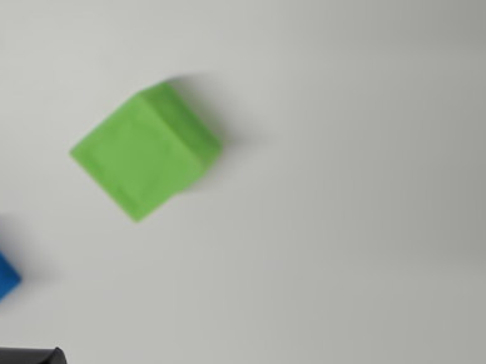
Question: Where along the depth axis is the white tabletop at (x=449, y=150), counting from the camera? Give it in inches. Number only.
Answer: 15.8

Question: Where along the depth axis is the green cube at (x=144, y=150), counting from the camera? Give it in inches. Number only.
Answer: 14.0

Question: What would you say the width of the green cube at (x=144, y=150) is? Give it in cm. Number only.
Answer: 7.8

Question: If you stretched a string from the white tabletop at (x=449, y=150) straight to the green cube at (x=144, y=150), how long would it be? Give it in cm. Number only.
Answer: 18.5

